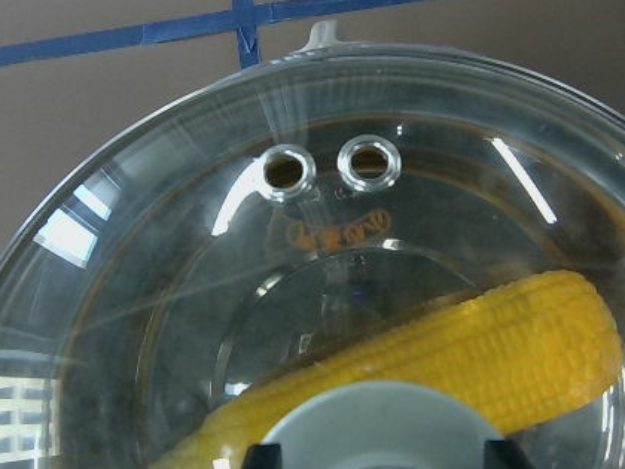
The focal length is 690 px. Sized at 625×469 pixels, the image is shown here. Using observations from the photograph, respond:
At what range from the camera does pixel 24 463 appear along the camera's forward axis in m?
0.215

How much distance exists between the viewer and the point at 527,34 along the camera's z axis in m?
0.324

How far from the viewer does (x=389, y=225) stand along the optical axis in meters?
0.273

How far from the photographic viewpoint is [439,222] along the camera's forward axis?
0.267m

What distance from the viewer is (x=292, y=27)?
1.085ft

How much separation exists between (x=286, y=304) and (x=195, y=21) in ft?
0.483

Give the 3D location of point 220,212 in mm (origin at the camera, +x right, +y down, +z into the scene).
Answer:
(-33, -8, 253)

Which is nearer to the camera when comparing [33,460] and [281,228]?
[33,460]

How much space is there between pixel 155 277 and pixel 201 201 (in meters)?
0.035

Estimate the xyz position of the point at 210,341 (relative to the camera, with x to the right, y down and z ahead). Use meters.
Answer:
(-0.041, 0.043, 0.282)

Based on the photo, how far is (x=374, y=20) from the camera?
328 millimetres

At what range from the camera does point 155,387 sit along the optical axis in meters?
0.271

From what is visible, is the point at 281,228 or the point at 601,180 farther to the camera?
the point at 281,228

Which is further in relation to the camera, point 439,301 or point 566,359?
point 439,301

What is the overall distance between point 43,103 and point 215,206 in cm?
14.0

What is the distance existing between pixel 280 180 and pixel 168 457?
0.115 m

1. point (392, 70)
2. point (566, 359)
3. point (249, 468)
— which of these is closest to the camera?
point (249, 468)

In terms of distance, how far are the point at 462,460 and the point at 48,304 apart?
0.139 meters

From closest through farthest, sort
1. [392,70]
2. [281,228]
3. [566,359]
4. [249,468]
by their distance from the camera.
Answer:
1. [249,468]
2. [392,70]
3. [566,359]
4. [281,228]

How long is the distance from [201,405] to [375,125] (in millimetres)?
136

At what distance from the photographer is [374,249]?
28.1 cm

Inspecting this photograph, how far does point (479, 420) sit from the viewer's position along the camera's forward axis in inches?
5.88

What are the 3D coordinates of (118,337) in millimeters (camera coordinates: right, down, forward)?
(-71, 37, 254)
